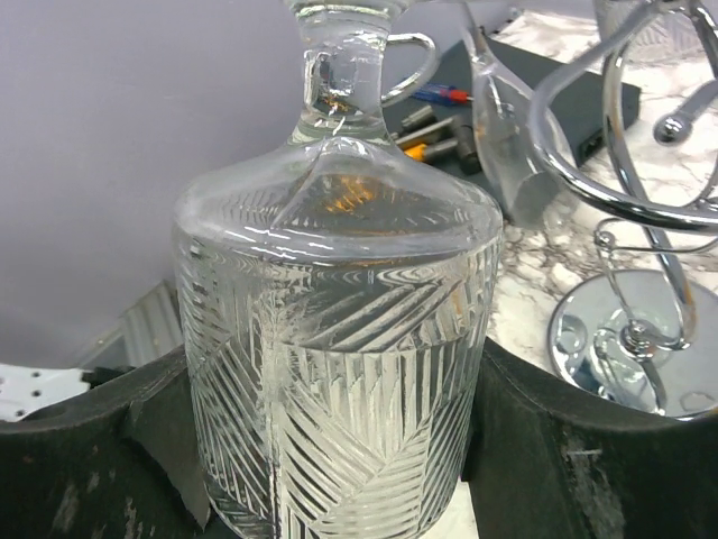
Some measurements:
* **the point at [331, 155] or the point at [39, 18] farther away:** point at [39, 18]
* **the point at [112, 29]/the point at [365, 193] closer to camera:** point at [365, 193]
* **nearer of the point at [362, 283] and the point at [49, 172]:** point at [362, 283]
